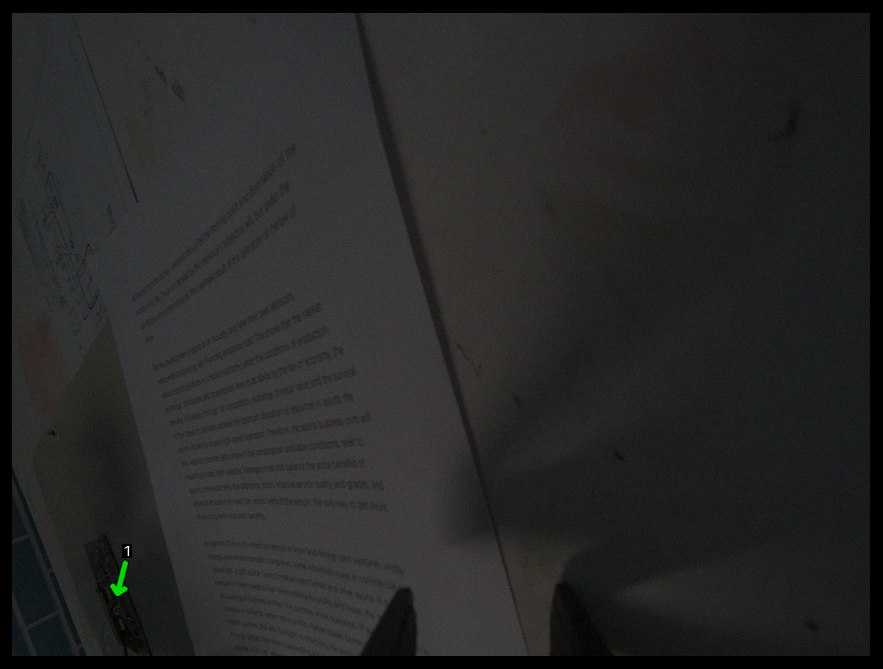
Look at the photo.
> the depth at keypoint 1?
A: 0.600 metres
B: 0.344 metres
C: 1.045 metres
B
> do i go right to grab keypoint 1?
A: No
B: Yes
A
